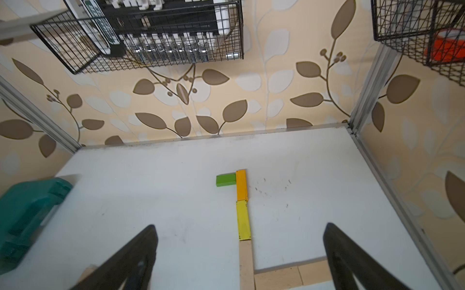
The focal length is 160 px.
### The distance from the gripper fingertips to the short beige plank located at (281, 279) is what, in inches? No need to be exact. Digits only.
13

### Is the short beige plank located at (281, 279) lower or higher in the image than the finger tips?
Lower

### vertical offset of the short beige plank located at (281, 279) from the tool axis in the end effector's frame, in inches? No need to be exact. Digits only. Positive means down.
11

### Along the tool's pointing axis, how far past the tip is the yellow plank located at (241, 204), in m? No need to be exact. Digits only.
0.26

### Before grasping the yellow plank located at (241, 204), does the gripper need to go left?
No

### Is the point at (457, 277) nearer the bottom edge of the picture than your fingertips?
Yes

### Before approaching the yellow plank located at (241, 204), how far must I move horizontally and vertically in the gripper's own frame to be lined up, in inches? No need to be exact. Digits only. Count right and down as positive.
1, 10

